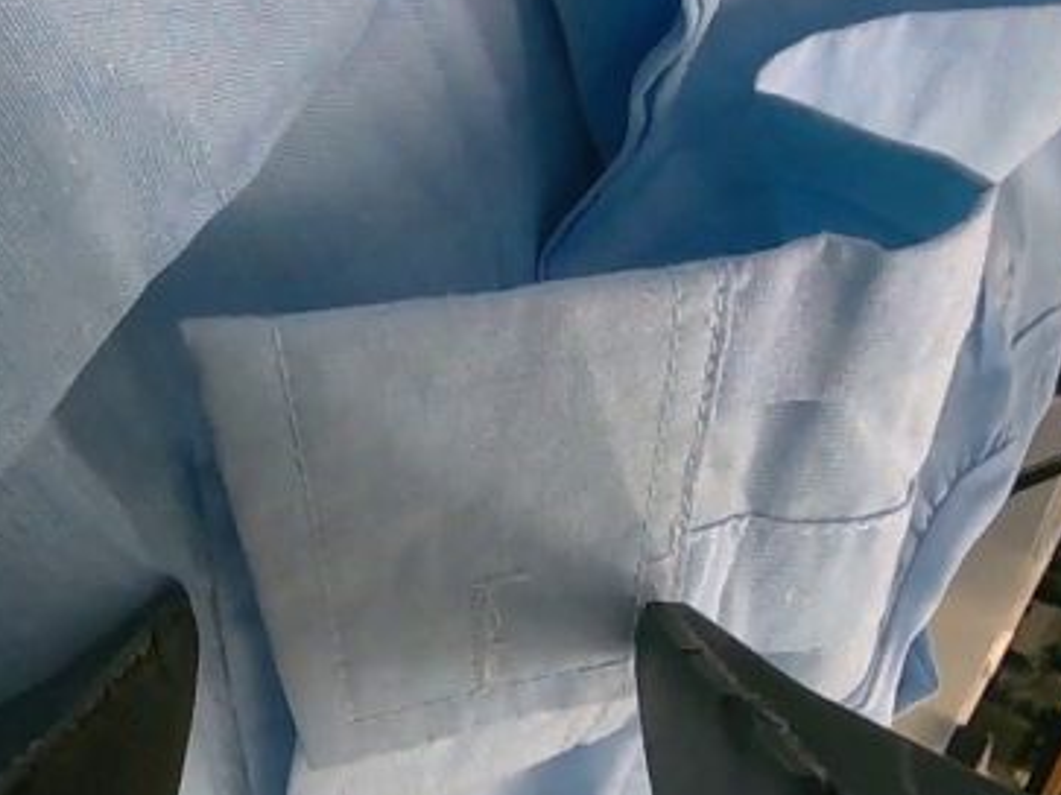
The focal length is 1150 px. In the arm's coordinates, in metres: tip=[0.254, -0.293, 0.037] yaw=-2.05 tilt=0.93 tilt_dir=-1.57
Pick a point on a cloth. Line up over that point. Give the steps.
Cloth: pixel (559, 159)
Going straight down, the gripper lands at: (424, 614)
Gap right in the picture ≈ 0.047 m
Gap up in the picture ≈ 0.048 m
Picture right, in the arm's axes = (cos(yaw), sin(yaw)) = (cos(-2.05), sin(-2.05)) = (-0.461, -0.887)
Picture up, in the arm's axes = (-sin(yaw), cos(yaw)) = (0.887, -0.461)
Move = gap right * picture right + gap up * picture up = 0.047 * (-0.461, -0.887) + 0.048 * (0.887, -0.461) = (0.021, -0.064) m
Goal = tip + move = (0.254, -0.293) + (0.021, -0.064) = (0.275, -0.357) m
Distance to move = sqrt(0.021^2 + (-0.064)^2) = 0.067 m
Already lined up (within 0.02 m)? 0.067 >= 0.02, so no
